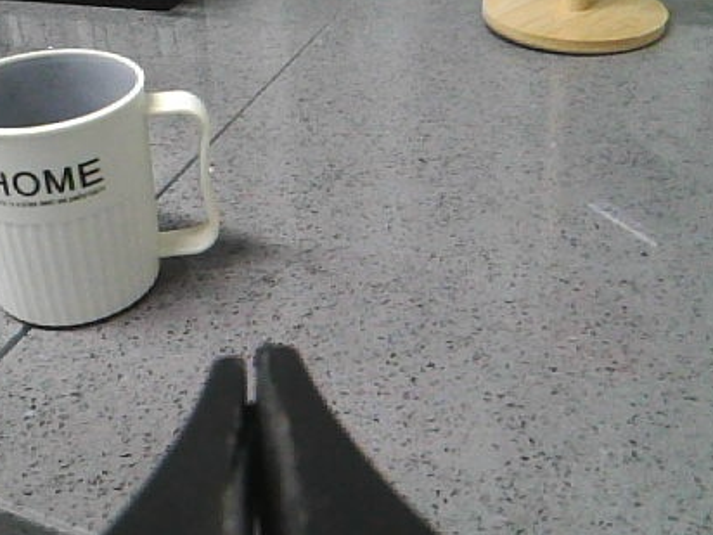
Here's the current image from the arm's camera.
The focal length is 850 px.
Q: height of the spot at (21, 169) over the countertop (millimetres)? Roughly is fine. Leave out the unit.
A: 80
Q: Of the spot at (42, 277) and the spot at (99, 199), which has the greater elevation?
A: spot at (99, 199)
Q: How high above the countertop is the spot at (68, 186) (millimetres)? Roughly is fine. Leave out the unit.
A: 69
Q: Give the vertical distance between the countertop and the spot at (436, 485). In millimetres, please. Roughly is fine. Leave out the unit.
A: 0
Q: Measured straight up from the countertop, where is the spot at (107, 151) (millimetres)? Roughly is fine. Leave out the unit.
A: 79
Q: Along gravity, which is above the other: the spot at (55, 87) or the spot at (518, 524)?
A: spot at (55, 87)
